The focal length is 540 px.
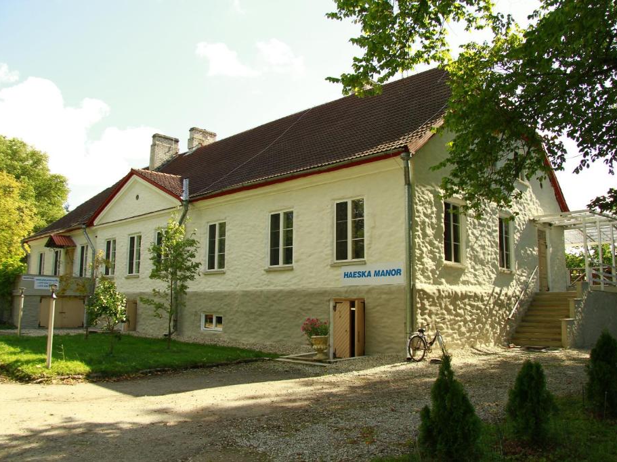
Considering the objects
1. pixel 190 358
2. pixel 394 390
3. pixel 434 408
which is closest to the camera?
pixel 434 408

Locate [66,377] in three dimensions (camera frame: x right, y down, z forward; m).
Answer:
(-4.81, 2.93, 10.77)

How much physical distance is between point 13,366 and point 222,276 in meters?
8.02

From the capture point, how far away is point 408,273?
13.4 m

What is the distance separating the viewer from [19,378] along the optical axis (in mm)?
10815

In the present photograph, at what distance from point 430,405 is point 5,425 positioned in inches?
233

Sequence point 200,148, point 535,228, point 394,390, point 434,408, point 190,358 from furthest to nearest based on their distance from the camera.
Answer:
point 200,148
point 535,228
point 190,358
point 394,390
point 434,408

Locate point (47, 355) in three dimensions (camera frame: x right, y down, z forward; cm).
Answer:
(-582, 277, 1204)

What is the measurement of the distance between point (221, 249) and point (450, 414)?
48.8 ft

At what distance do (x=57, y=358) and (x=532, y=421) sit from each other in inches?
419

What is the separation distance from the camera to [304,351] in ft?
49.2

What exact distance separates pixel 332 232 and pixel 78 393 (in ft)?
26.2

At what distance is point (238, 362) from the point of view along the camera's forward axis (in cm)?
1315

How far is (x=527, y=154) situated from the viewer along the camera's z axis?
36.0ft

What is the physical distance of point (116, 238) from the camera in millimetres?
24472

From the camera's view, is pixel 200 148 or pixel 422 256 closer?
pixel 422 256

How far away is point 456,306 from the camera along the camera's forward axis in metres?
14.9

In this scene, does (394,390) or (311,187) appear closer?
(394,390)

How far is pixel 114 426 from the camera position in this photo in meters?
7.17

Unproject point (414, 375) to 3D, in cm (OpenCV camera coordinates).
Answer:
(214, 293, 1091)

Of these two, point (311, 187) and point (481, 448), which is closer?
point (481, 448)

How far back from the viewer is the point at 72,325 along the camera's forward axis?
25.0m

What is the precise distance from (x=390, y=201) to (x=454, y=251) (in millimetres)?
2797
